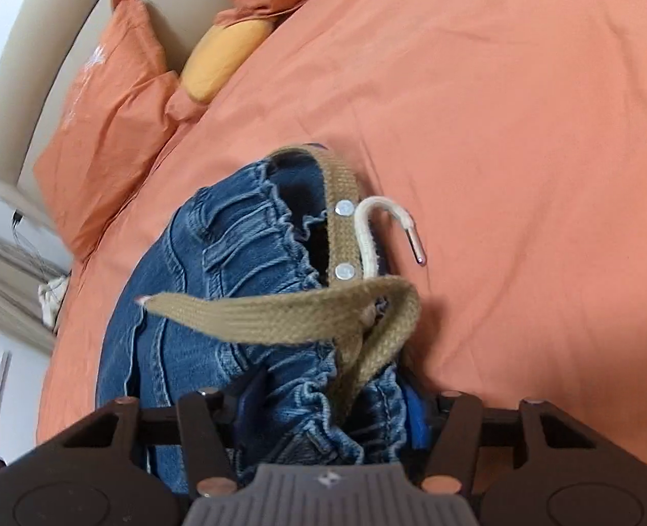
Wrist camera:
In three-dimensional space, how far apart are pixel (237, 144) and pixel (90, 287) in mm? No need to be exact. 615 mm
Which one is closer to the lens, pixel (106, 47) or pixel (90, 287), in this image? Pixel (106, 47)
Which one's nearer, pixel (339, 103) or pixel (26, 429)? Pixel (339, 103)
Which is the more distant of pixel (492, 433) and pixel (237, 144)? Pixel (237, 144)
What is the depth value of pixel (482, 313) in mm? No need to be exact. 139 mm
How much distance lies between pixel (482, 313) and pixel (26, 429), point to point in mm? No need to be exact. 1941 mm
